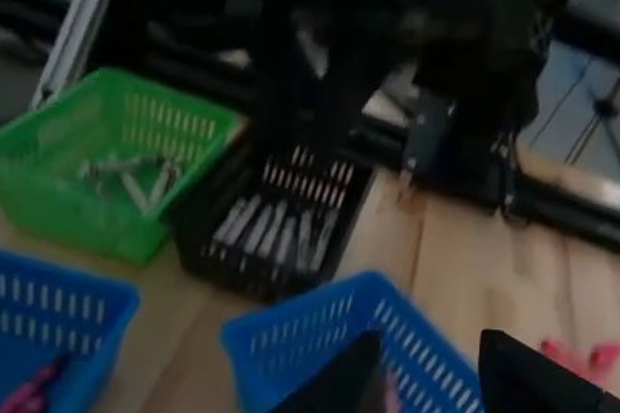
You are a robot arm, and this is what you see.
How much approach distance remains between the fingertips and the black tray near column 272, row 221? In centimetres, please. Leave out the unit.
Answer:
29.3
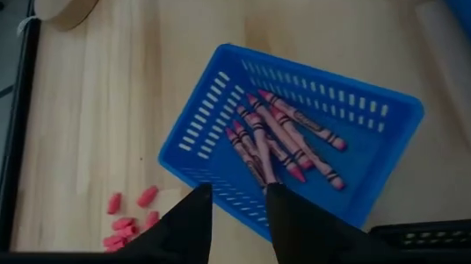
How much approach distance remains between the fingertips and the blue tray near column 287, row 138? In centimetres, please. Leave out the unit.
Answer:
12.7
